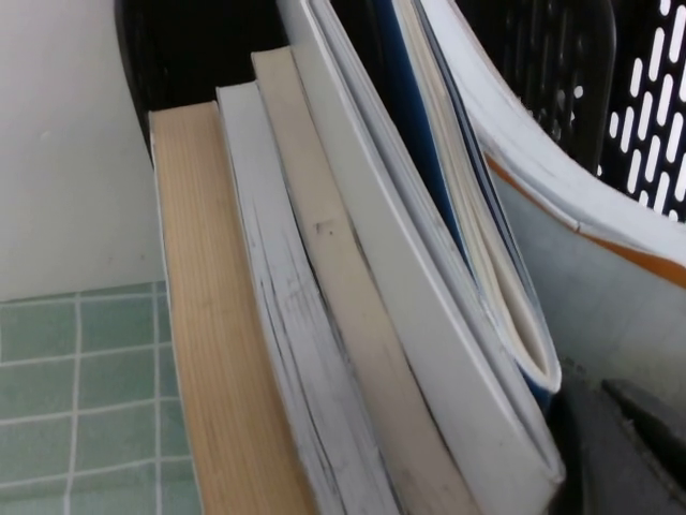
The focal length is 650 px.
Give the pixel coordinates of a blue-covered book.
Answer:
[430,140]

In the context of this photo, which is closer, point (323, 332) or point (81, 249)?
point (323, 332)

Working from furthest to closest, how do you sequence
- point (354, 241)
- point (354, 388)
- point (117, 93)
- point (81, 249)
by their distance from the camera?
point (81, 249) → point (117, 93) → point (354, 241) → point (354, 388)

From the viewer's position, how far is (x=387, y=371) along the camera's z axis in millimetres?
167

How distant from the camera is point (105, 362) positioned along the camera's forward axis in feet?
1.436

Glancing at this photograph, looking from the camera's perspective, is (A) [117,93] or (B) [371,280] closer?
(B) [371,280]

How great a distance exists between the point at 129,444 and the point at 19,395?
0.264 feet

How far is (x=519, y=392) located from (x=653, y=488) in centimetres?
3.4

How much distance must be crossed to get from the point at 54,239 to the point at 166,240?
0.847 feet

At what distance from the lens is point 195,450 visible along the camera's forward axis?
0.511 feet

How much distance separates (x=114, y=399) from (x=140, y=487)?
0.210 feet

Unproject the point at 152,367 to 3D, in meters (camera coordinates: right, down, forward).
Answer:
(-0.129, 0.069, 0.439)

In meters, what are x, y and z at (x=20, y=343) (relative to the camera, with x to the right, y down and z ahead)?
(-0.216, 0.053, 0.439)

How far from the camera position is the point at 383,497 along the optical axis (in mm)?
146

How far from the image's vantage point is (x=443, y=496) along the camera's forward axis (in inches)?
5.84

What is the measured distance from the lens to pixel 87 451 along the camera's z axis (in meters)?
0.397

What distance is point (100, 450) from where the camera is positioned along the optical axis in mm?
398

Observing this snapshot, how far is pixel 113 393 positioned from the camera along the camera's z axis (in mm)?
424
